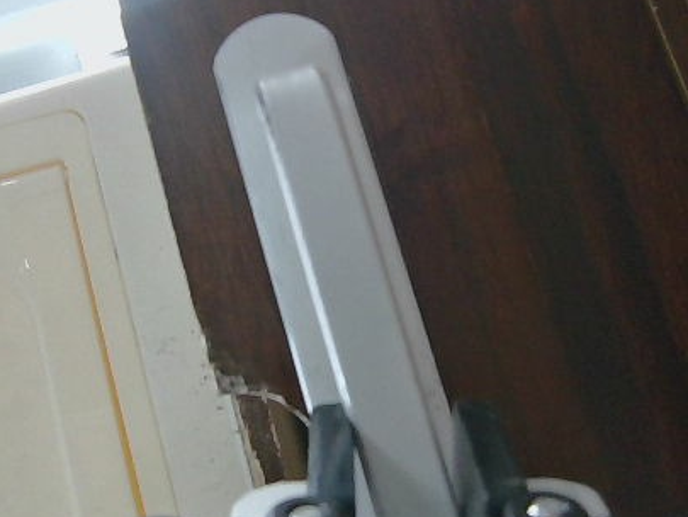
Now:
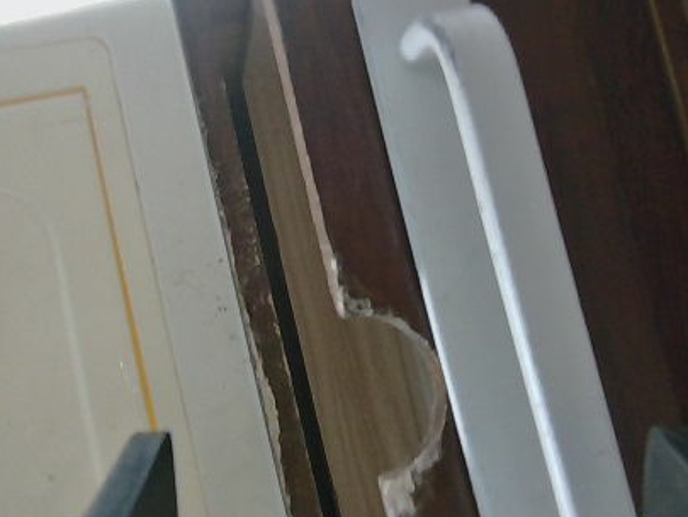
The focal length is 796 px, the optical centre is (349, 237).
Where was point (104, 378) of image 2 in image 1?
[88, 456]
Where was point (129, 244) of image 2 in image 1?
[110, 314]
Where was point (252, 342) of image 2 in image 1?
[238, 412]
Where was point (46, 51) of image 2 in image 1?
[26, 129]
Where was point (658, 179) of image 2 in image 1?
[677, 204]
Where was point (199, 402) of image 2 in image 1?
[185, 477]
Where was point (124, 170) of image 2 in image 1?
[103, 240]
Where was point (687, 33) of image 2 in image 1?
out of view
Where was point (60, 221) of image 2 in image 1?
[41, 296]
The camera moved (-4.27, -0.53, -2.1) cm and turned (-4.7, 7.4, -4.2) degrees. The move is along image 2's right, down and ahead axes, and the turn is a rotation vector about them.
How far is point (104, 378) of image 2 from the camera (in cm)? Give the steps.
Match in image 1: (88, 456)
Lens distortion: small
With the camera's turn undone = (88, 456) rotated by (4.7, -7.4, 4.2) degrees = (-39, 373)
Disparity in x = -39 - 104 = -143 px
Pixels from centre = -39 - 349 = -388 px
Depth = (focal length × move right - pixels from centre × move ahead) / disparity = (796 × (-4.27) - (-388) × (-2.1)) / (-143) = (-3398.92 - 814.8) / (-143) = -4213.72 / (-143) = 29.5 cm
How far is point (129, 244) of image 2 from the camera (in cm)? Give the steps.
Match in image 1: (110, 314)
Lens distortion: small
With the camera's turn undone = (110, 314) rotated by (4.7, -7.4, 4.2) degrees = (-9, 228)
Disparity in x = -9 - 129 = -138 px
Pixels from centre = -9 - 349 = -358 px
Depth = (focal length × move right - pixels from centre × move ahead) / disparity = (796 × (-4.27) - (-358) × (-2.1)) / (-138) = (-3398.92 - 751.8) / (-138) = -4150.72 / (-138) = 30.1 cm
